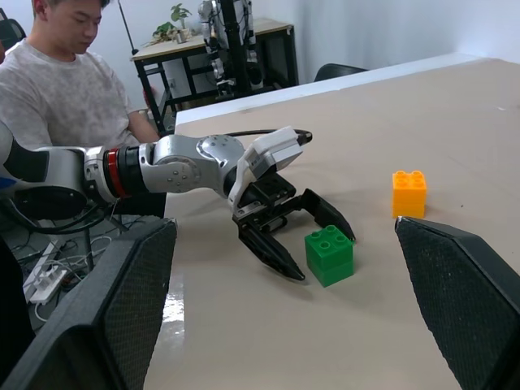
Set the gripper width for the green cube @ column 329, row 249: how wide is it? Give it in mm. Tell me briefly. Roughly 45 millimetres.
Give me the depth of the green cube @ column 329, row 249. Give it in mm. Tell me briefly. Around 269 millimetres.
